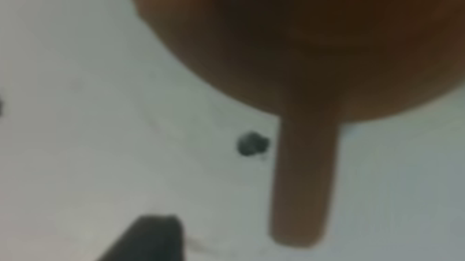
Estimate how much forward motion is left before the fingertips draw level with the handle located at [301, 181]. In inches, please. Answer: 3.1in
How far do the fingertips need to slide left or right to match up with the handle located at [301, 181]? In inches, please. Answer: Left 0.2in
